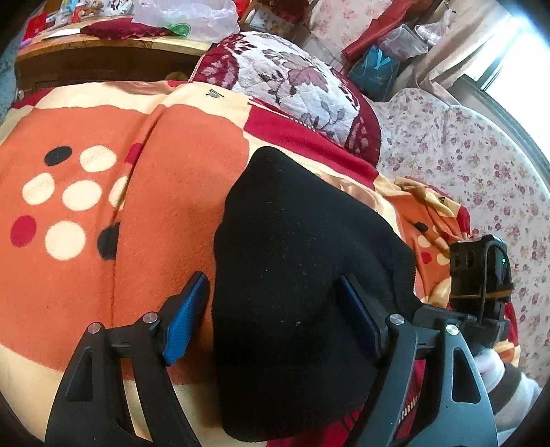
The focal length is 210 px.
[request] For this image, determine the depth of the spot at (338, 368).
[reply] 8.6 cm.
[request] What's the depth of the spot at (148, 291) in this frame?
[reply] 9.9 cm.
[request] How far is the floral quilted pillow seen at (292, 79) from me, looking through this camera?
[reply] 37.7 cm.
